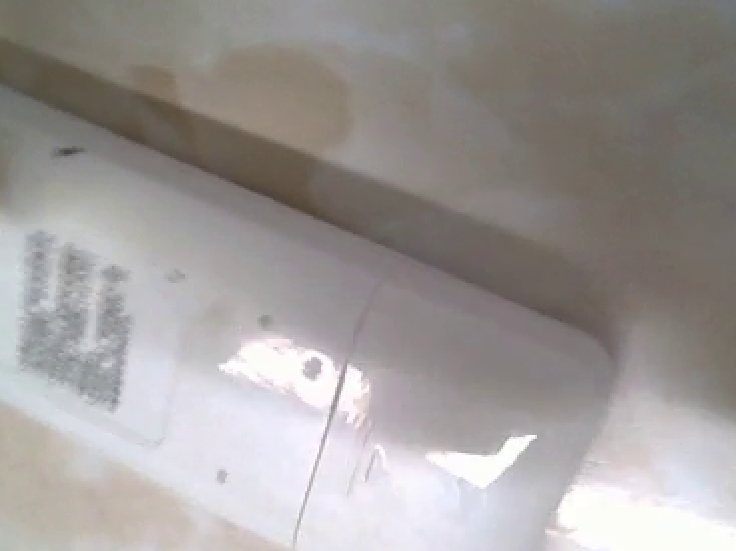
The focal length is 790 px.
How far does the camera sit from point column 644, row 27 in centimetres? -> 10.7 centimetres
Compute the depth of the white remote control @ column 281, row 407 in camera coordinates. Give it in centimetres. -> 11.8 centimetres
Find the distance between point column 27, row 7 and the white remote control @ column 281, row 407. Give it in centimetres. -> 8.2 centimetres
How far is point column 436, row 415 from me, looking through this camera in centimetres? -> 11.0 centimetres
From this vantage point, how far off is point column 672, row 543 in centimetres? -> 12.1 centimetres
Guess how far point column 55, row 299 is from the lens. Give it in centimetres. -> 13.1 centimetres
